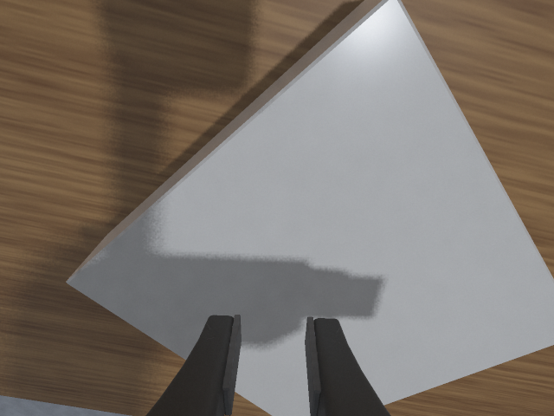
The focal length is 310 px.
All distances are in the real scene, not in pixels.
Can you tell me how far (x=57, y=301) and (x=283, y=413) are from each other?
130 millimetres

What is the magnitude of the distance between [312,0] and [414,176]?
6.0cm

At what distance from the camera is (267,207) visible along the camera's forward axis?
91 millimetres

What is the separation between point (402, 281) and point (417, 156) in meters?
0.04

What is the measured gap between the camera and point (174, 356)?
18.3cm

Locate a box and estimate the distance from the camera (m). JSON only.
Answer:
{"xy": [337, 229], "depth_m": 0.094}

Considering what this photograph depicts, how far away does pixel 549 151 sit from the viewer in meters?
0.11

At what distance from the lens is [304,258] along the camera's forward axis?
10.1cm

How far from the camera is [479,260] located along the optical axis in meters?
0.10

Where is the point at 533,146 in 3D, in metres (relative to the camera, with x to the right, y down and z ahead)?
(0.092, -0.022, 0.110)

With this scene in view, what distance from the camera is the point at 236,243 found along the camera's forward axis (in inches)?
3.88

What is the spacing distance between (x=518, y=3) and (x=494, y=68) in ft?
0.06

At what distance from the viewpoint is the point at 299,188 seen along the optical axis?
0.288 feet

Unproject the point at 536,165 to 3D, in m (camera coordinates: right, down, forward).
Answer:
(0.096, -0.016, 0.114)

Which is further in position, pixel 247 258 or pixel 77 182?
pixel 77 182

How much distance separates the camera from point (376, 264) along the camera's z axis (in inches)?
3.97

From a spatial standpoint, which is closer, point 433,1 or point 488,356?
point 433,1

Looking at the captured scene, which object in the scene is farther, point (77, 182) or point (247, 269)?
point (77, 182)
